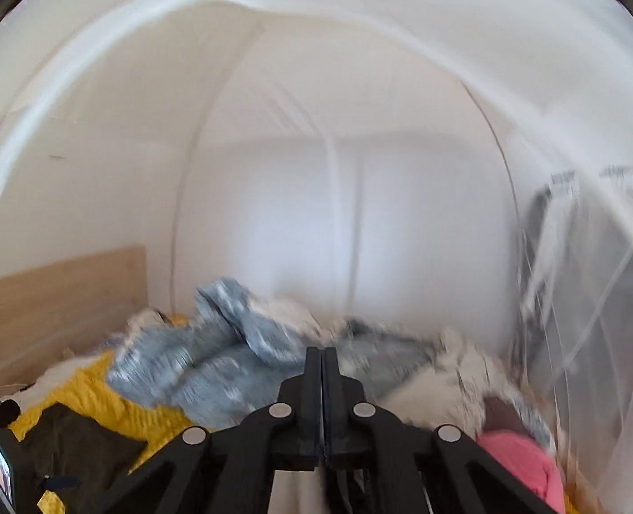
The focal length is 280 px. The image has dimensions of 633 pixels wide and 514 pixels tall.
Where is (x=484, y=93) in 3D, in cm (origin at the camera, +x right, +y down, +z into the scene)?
(59.1, -60.5, 72.0)

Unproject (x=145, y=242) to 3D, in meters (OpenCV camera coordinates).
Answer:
(-1.018, -0.106, 1.418)

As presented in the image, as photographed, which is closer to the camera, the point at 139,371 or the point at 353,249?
the point at 139,371

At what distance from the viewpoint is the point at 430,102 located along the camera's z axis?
0.82 m

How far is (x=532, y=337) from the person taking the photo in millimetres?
876

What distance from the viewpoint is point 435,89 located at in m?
0.78

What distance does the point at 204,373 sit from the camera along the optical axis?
522 millimetres

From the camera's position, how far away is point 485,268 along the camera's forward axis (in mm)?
1116

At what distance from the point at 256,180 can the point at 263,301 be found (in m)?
0.80

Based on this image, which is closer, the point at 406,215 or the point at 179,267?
the point at 406,215

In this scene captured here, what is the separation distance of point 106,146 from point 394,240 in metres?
1.48

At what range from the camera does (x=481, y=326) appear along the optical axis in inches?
44.67

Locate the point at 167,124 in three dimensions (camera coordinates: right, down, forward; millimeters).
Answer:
(-691, -640, 1043)

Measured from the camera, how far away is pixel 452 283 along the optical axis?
1152 millimetres

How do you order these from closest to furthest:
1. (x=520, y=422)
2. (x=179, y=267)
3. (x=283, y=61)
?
(x=520, y=422) → (x=283, y=61) → (x=179, y=267)

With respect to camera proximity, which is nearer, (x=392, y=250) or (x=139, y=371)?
(x=139, y=371)

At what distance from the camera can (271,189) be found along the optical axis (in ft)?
4.05

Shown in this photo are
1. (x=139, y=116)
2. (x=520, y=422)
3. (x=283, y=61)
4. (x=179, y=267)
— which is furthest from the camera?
(x=179, y=267)

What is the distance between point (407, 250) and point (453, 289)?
0.931 feet

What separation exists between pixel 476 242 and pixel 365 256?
0.54m

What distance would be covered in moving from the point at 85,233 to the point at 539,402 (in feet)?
6.65

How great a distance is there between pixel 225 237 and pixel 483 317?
133.4 centimetres

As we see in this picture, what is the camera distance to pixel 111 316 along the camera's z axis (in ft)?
3.81
